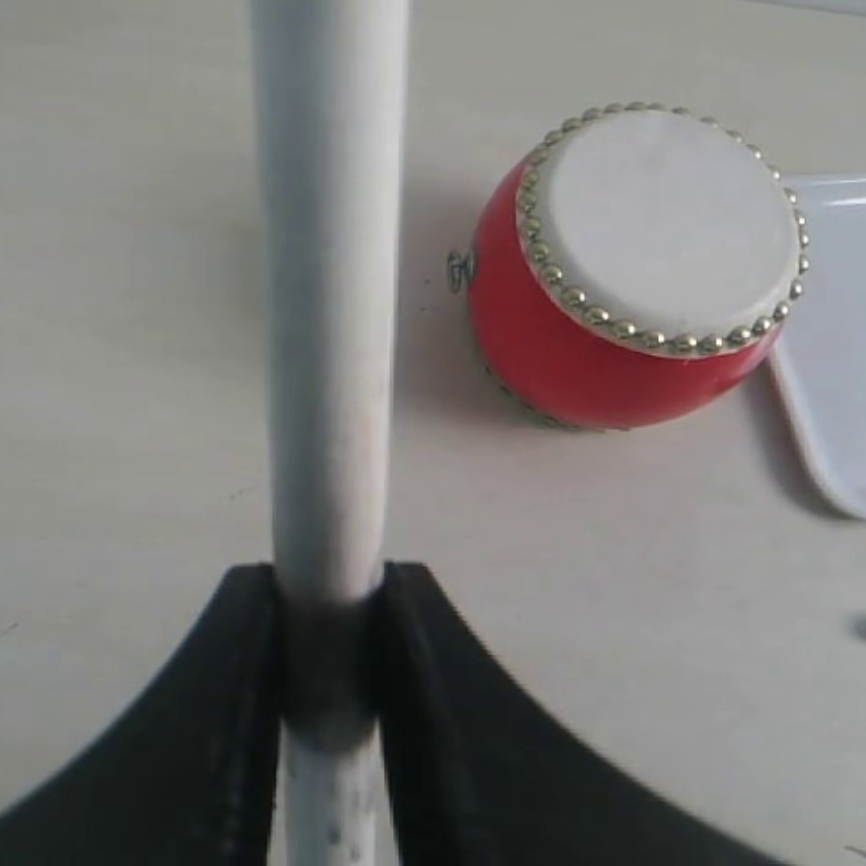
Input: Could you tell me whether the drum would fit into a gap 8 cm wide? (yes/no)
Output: no
